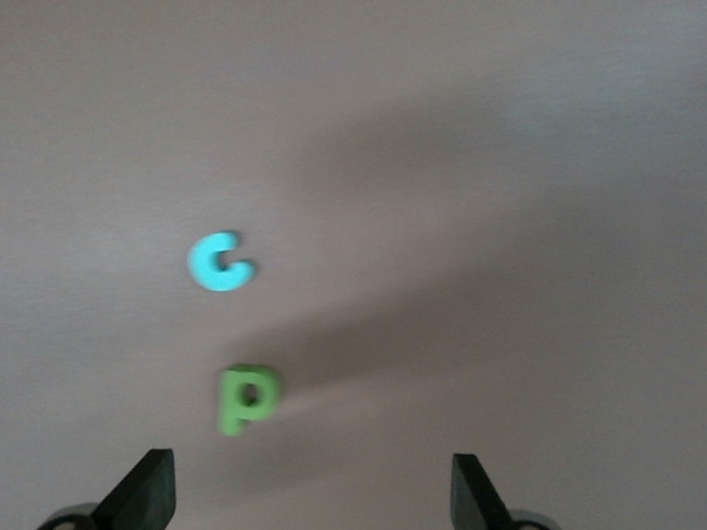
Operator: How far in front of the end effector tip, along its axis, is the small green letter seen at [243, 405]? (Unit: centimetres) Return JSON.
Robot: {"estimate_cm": 7}
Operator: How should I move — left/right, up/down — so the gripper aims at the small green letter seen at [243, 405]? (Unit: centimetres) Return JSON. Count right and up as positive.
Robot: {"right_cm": -4, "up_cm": 0}
